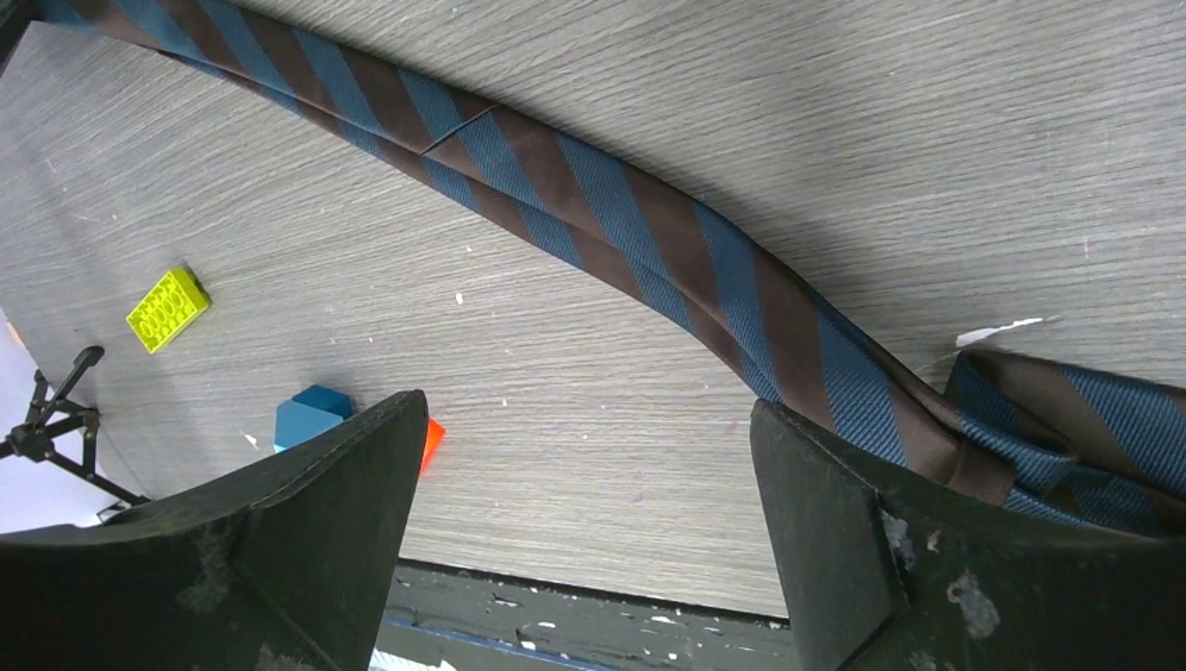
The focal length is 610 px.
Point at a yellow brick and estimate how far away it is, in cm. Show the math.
Pixel: (175, 301)
Edge pixels: (150, 291), (183, 327)
Span in pixels = √((183 − 150)² + (327 − 291)²) = 49 px
Actual span ≈ 3.4 cm
Depth = focal length × actual span ÷ span in pixels = 610 × 3.4 ÷ 49 = 42.3 cm
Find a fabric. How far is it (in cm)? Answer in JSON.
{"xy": [1048, 436], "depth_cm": 19.6}
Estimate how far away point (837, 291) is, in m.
0.23
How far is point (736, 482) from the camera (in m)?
0.29
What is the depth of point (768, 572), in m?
0.30
